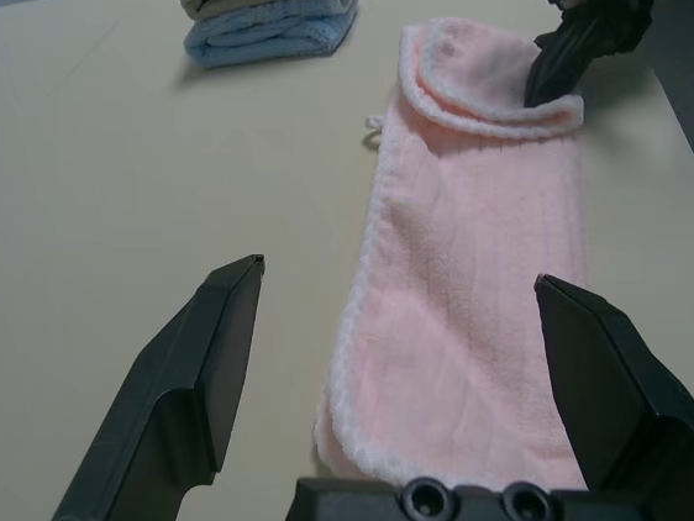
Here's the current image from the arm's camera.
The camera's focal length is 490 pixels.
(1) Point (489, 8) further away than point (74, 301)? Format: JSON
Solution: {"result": true}
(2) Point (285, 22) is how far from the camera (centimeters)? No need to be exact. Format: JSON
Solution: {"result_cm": 44}
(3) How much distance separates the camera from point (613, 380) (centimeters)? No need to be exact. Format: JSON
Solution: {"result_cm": 9}
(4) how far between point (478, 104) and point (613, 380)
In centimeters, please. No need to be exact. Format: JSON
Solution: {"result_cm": 26}
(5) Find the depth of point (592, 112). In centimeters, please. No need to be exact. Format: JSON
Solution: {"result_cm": 31}
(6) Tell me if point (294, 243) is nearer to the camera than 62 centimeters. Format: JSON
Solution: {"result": true}
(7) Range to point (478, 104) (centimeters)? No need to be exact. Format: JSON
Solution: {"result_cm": 32}
